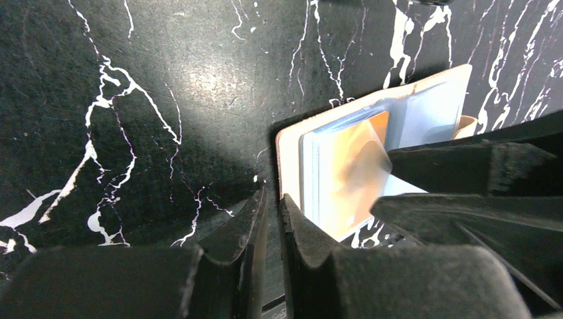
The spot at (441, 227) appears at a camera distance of 5.2 inches.
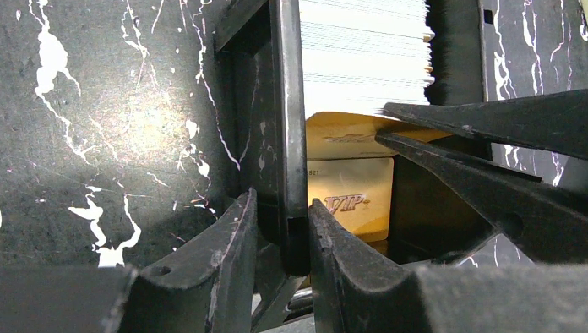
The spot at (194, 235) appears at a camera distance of 7.4 inches.
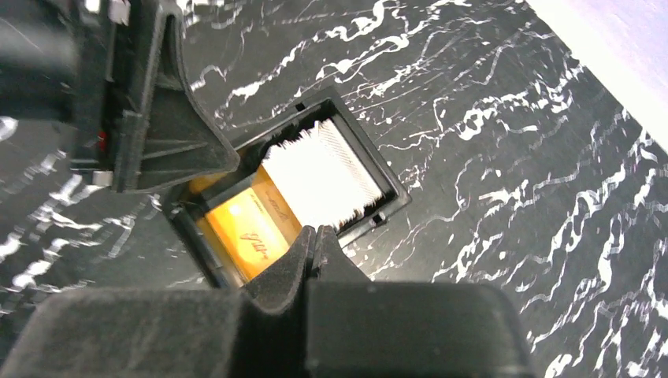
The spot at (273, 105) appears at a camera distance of 14.3 inches.
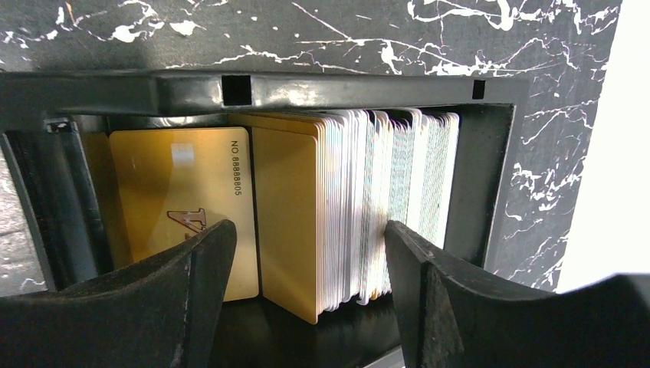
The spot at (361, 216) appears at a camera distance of 5.6 inches.
